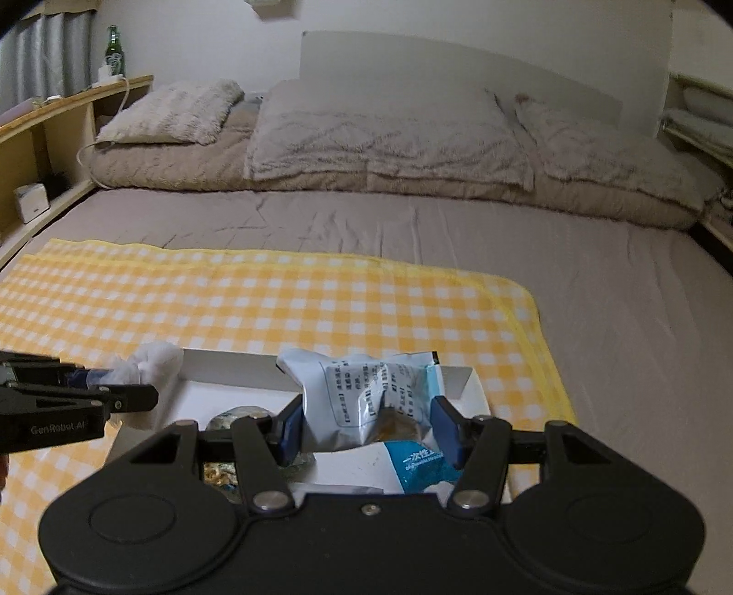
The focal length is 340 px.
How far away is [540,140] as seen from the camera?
2.622 ft

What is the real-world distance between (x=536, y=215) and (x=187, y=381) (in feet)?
2.624

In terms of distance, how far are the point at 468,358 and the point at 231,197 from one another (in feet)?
2.095

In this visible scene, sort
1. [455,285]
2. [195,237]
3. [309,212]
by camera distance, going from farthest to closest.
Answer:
[309,212], [195,237], [455,285]

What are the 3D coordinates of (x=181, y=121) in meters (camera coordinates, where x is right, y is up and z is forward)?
(-0.511, 0.516, 0.680)

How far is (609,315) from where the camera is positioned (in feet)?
1.572

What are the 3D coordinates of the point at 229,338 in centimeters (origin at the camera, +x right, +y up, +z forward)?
(-17.8, -2.5, 39.1)

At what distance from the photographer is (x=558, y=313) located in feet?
1.558

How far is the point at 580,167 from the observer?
738 mm

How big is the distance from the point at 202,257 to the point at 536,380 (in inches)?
20.90

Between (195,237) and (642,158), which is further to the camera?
(642,158)

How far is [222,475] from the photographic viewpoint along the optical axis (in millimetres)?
221

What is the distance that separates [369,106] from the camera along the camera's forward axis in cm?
75.9

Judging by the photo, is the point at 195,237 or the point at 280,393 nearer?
the point at 280,393

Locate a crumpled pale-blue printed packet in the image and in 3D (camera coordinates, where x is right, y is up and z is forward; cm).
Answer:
(367,403), at (-0.3, -3.3, 12.8)

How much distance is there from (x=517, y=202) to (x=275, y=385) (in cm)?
73.3

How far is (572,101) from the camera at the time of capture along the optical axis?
0.897m

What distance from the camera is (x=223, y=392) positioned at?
0.328 meters
